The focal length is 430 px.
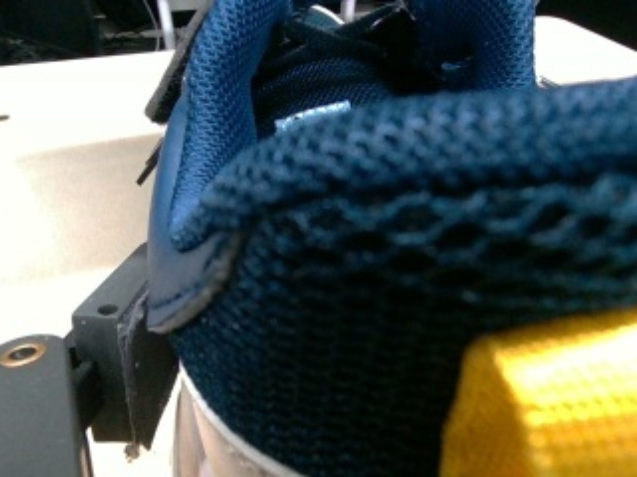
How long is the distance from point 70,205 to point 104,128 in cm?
8.9

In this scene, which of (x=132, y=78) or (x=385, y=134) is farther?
(x=132, y=78)

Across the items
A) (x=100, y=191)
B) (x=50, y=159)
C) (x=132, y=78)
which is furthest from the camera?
(x=132, y=78)

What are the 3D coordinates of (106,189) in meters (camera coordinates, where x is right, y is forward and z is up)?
(-0.133, 0.265, 0.030)

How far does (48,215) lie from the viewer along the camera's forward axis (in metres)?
0.245

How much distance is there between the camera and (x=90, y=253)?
0.744 ft

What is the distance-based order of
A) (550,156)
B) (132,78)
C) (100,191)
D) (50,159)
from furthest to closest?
(132,78)
(50,159)
(100,191)
(550,156)

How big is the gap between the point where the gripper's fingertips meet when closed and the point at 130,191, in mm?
200

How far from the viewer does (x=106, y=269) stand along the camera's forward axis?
0.722 feet

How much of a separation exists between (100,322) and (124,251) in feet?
0.552

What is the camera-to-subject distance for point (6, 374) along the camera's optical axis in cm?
6.6

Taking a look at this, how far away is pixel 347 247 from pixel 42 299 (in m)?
0.214

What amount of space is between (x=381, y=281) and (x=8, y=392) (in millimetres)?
59

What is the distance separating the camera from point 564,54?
45.1cm

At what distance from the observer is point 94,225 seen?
241mm

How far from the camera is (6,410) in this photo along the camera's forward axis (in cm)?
5.9

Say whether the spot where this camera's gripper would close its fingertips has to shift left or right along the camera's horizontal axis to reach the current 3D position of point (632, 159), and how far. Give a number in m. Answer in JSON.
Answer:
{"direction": "right", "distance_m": 0.020}

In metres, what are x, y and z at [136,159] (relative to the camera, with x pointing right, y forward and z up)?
(-0.124, 0.289, 0.053)

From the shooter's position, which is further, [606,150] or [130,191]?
[130,191]

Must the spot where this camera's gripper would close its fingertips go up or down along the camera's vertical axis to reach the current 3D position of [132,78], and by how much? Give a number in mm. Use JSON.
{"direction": "up", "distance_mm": 149}

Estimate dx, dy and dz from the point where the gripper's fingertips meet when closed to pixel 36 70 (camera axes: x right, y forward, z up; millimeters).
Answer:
(-264, 268, 159)

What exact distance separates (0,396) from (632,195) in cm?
8.3

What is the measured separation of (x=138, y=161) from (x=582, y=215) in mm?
291

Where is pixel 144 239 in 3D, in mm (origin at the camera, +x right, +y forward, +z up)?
(-97, 236, -1)

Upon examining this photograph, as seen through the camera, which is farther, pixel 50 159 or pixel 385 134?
pixel 50 159

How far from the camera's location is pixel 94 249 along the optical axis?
22.9cm

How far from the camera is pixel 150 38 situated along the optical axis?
1.794 m
